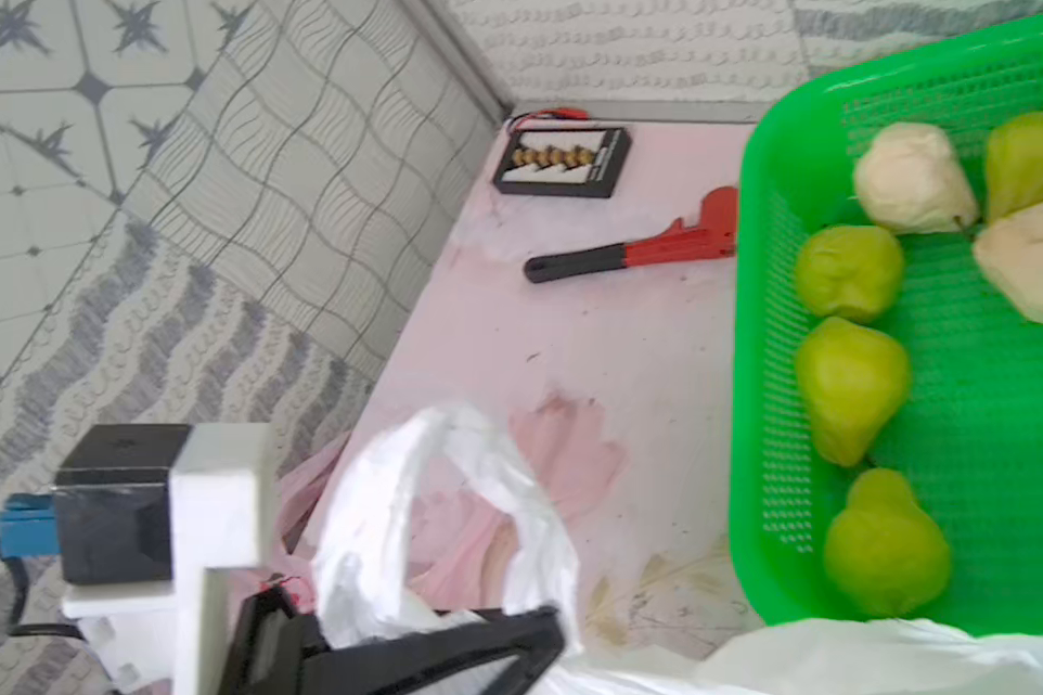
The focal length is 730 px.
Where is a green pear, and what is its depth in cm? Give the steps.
Position in the image: (887, 548)
Edge pixels: (834, 581), (927, 515)
Apparent span = √((927 - 834)² + (581 - 515)²) = 114 px
Physical span ≈ 6.2 cm
Distance from the camera = focal length × physical span / apparent span = 730 × 6.2 / 114 = 39.7 cm
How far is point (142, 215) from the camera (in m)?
0.587
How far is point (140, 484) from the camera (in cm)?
17.3
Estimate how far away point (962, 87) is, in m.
0.496
